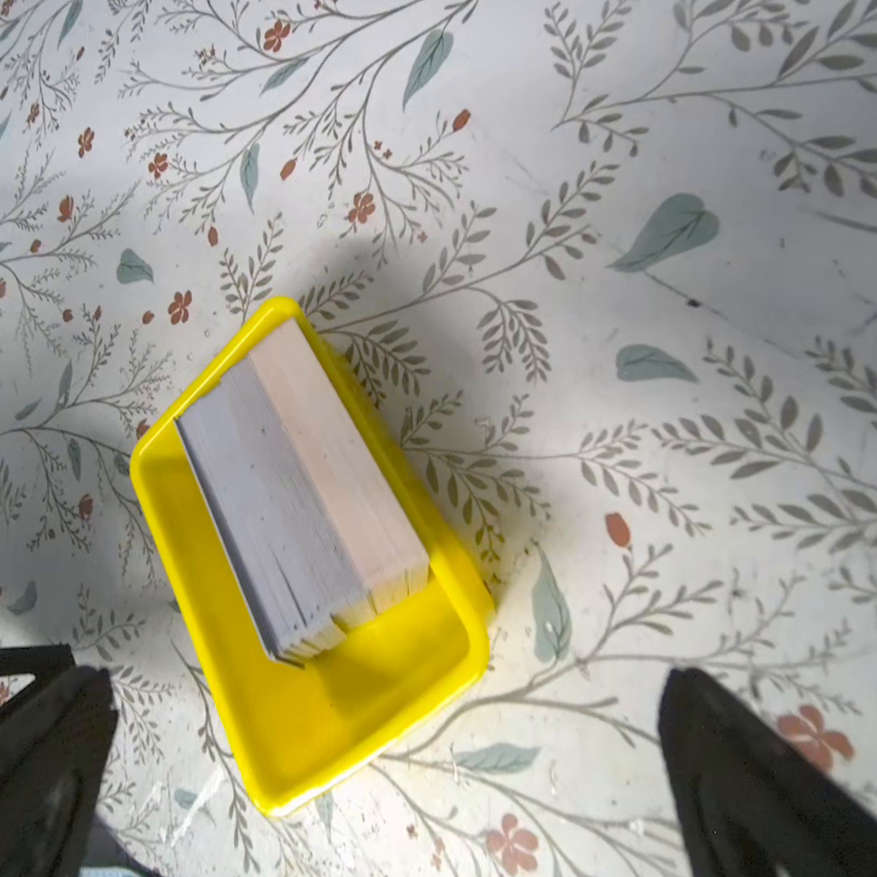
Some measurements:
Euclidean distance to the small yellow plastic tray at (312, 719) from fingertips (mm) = 118
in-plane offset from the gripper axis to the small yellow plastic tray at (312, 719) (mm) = left: 28, down: 96
